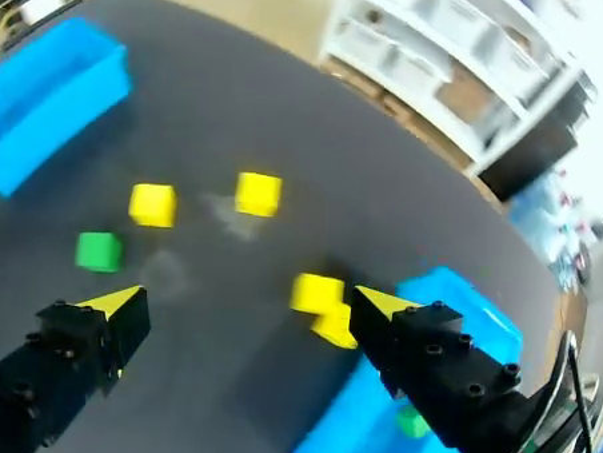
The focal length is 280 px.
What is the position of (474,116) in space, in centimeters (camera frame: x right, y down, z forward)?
(101.6, -57.6, 130.8)

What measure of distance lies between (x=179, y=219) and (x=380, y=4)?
4.399ft

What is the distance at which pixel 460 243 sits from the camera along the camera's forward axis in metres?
0.33

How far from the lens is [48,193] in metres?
0.21

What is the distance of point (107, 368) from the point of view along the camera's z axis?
0.06m

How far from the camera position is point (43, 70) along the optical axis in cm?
23.0

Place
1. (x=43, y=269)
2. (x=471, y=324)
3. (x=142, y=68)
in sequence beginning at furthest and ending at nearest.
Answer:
1. (x=142, y=68)
2. (x=471, y=324)
3. (x=43, y=269)

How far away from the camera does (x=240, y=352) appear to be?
0.741 ft

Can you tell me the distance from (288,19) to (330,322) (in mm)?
2024

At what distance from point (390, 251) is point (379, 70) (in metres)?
1.37

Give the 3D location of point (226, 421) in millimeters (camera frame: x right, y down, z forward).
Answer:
(-58, 176, 200)

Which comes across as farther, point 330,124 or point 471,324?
point 330,124

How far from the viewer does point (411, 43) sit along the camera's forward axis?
113.7 cm

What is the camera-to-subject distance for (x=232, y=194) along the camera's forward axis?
273mm

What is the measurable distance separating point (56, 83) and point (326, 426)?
545 millimetres

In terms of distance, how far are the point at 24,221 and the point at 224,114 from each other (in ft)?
0.89

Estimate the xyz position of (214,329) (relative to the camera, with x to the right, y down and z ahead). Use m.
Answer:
(-0.073, 0.092, 0.227)

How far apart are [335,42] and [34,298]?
5.415ft

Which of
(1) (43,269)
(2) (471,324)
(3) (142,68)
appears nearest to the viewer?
(1) (43,269)

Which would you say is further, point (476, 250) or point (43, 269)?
point (476, 250)

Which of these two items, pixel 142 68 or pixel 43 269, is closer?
pixel 43 269

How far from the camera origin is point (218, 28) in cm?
36.1

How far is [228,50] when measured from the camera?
1.137 ft
